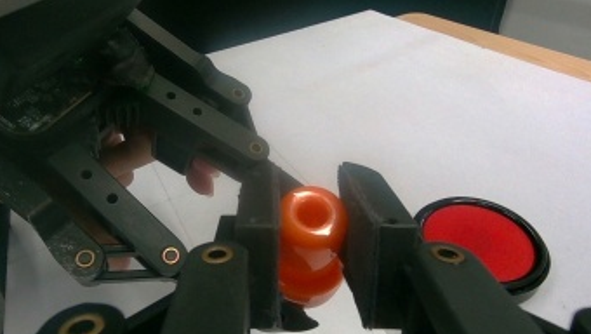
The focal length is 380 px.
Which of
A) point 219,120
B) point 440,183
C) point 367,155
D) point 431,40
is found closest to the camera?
point 219,120

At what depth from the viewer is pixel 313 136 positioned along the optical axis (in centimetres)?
32.1

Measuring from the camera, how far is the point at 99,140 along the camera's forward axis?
0.396 ft

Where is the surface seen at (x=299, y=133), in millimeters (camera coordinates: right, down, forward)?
(3, -29, 327)

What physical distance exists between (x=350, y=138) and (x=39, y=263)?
0.240m

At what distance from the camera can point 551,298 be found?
0.638 feet

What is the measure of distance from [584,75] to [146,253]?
1.594 ft

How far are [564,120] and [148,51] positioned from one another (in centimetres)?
33.2

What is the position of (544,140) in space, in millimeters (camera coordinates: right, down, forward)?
(192, -21, 300)

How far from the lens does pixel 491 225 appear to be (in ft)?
0.719

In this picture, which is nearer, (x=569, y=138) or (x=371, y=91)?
(x=569, y=138)

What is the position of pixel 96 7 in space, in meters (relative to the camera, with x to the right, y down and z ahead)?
(-0.045, -0.036, 0.084)

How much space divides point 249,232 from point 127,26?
93 millimetres

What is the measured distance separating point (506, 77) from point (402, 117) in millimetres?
134

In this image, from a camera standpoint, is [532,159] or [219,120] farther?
[532,159]

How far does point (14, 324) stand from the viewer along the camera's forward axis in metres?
0.193

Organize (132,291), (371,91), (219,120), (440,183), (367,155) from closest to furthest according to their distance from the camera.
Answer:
(219,120) < (132,291) < (440,183) < (367,155) < (371,91)

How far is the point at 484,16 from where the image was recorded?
1382 mm

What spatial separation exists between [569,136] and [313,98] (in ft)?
0.693

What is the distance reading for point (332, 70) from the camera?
0.420 m

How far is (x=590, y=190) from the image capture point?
0.834ft

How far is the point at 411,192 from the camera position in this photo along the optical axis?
261mm

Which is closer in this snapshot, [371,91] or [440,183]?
[440,183]
